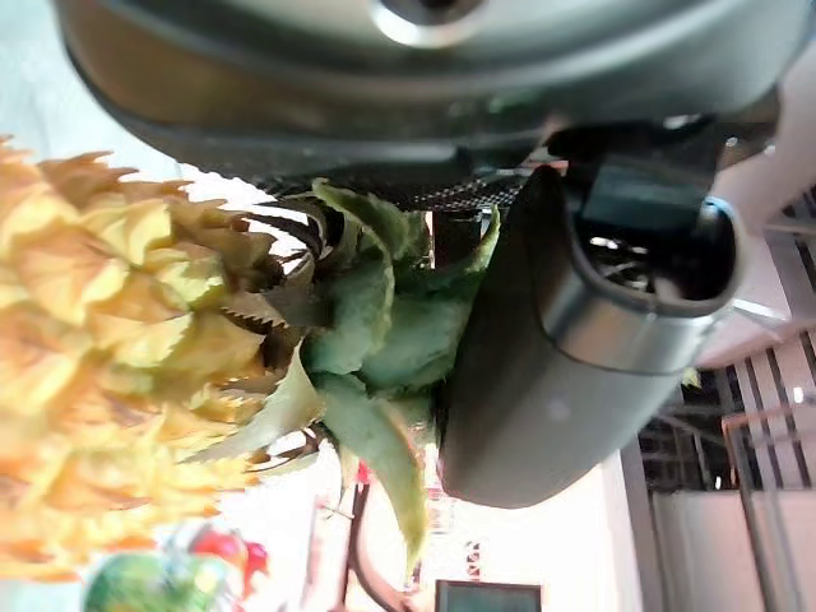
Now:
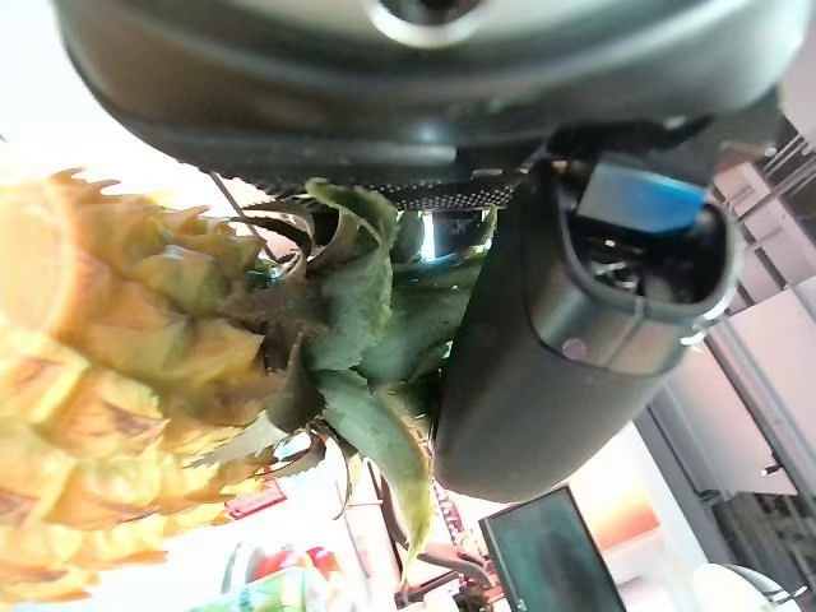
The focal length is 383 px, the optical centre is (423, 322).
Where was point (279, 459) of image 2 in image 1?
on the gripper
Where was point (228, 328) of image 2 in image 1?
moved
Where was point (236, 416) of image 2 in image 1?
moved
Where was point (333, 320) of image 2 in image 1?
moved
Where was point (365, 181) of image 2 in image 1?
on the gripper
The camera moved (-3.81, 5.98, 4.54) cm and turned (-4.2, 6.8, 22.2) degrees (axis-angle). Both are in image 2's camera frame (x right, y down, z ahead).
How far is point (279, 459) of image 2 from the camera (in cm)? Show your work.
Match in image 1: it moves with the camera, so can't triangulate
Depth ≈ 10.1 cm
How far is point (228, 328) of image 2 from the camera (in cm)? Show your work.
Match in image 1: it moved, so can't triangulate
Depth ≈ 8.0 cm
